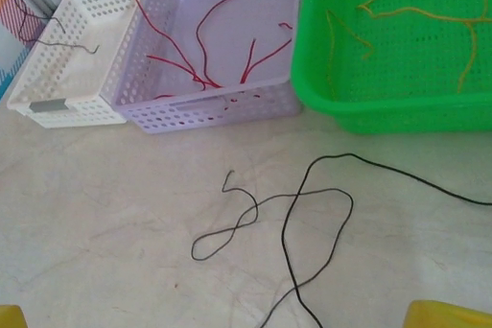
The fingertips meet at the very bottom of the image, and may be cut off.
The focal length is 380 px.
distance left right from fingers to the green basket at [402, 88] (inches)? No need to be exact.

9 inches right or so.

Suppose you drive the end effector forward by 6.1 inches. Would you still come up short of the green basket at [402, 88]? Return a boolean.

true

